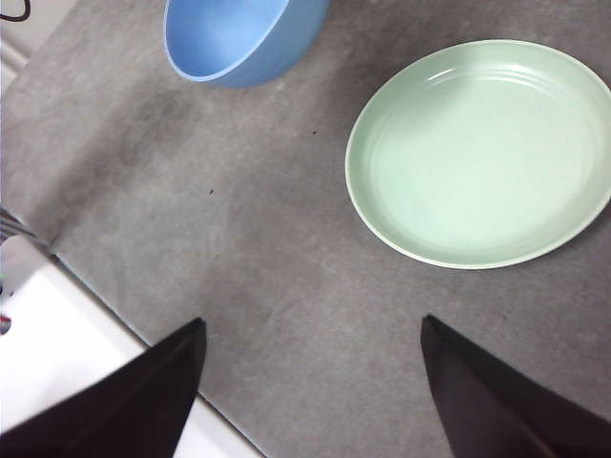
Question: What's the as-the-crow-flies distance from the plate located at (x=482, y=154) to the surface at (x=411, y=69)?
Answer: 9.8cm

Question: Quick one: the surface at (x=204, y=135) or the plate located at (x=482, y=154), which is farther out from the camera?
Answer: the surface at (x=204, y=135)

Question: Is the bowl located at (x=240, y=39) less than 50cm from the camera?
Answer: yep

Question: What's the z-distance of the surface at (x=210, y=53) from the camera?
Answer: 35.5cm

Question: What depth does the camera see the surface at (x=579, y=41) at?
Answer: 35.5cm

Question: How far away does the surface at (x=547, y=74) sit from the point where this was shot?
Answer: 34.1cm

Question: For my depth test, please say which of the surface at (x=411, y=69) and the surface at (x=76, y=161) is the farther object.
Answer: the surface at (x=76, y=161)

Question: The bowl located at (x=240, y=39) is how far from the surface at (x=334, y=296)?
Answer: 23.0cm

